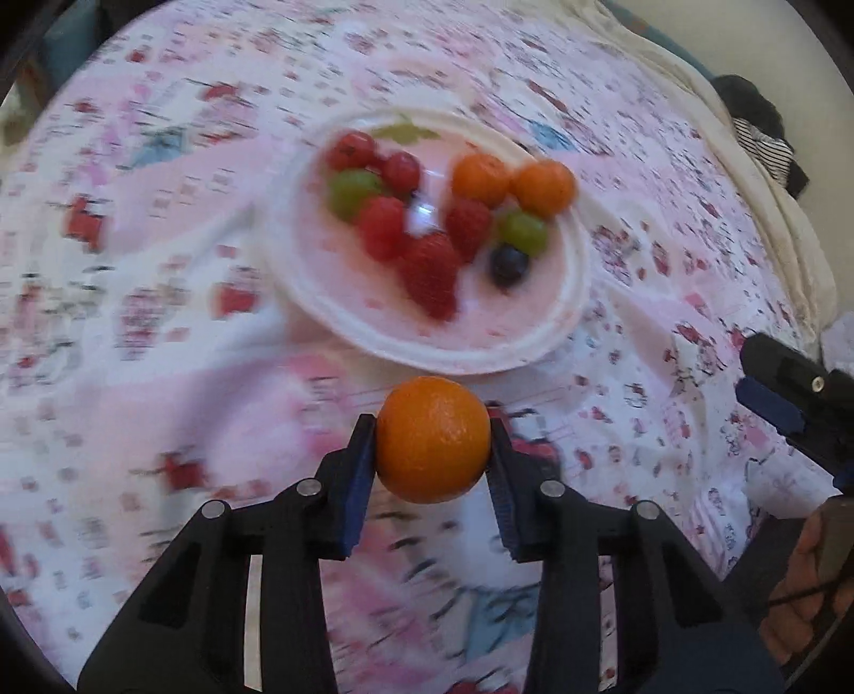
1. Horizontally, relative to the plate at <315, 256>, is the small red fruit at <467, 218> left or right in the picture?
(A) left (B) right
B
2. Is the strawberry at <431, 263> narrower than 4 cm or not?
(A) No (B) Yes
B
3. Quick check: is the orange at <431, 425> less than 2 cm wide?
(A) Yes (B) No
B
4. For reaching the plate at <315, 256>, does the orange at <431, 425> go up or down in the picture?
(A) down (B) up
B
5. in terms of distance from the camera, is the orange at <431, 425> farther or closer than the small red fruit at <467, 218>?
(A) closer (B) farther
A
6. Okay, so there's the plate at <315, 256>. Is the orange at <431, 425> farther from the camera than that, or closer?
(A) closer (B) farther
A
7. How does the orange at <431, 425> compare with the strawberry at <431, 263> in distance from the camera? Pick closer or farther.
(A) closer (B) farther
A
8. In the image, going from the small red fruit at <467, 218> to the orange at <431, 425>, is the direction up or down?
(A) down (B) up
A
